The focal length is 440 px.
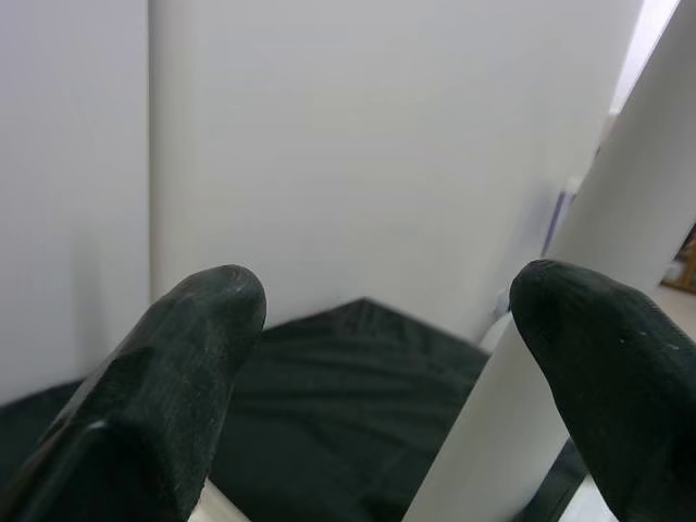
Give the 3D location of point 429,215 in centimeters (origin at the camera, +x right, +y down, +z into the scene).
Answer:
(14.2, -7.9, 82.9)

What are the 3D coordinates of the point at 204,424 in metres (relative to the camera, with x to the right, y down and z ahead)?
(-0.023, 0.026, 0.068)

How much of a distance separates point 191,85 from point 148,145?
0.260 feet

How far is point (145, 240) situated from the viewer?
0.500m

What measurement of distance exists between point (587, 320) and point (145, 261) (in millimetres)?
515

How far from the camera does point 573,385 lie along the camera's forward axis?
7.7cm

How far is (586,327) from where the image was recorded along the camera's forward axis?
7.4cm

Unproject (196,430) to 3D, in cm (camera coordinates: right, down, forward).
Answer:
(-2.4, 2.6, 6.6)

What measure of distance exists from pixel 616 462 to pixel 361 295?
0.727 meters

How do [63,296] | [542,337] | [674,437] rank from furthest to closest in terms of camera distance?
[63,296] → [542,337] → [674,437]

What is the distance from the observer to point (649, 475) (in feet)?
0.203

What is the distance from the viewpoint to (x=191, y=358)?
0.066 metres

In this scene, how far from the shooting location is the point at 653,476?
6.1 cm

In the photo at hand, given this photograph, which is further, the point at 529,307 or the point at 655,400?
the point at 529,307

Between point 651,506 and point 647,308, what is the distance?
0.029 m

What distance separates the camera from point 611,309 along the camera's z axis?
0.071m

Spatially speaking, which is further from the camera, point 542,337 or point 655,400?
point 542,337

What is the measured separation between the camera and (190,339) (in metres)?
0.068

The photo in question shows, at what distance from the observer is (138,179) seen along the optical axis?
1.558 ft

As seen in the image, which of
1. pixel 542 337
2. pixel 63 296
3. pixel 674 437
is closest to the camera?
pixel 674 437

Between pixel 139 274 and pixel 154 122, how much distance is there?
0.172 m

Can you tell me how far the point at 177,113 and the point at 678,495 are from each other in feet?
1.672
